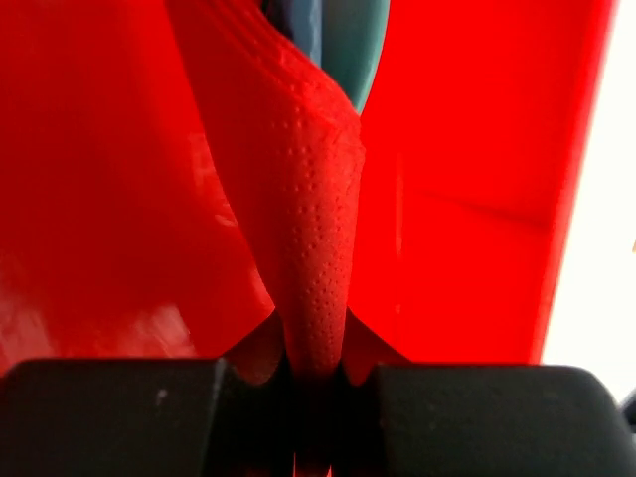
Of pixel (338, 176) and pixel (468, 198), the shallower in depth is pixel (338, 176).
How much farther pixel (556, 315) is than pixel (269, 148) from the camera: 12.3 inches.
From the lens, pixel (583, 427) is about 1.2 inches away.
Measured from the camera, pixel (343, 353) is 3.2 inches away.
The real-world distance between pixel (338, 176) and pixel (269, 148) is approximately 0.5 inches.
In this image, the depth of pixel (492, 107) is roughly 5.6 inches.
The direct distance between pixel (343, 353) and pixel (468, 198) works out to 4.1 inches.
